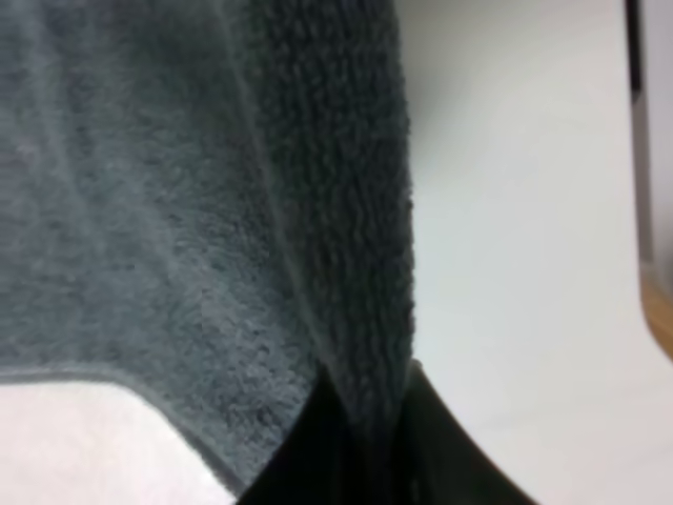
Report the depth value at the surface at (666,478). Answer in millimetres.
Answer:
Around 274 millimetres.
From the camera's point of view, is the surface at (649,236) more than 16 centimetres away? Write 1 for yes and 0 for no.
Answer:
1
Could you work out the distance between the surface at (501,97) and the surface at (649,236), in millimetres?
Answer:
Roughly 78 millimetres.
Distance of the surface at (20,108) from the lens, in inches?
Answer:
Close to 8.6 inches.
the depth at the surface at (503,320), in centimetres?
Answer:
Close to 24.8 centimetres.
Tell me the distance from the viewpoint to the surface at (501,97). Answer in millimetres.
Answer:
222 millimetres.
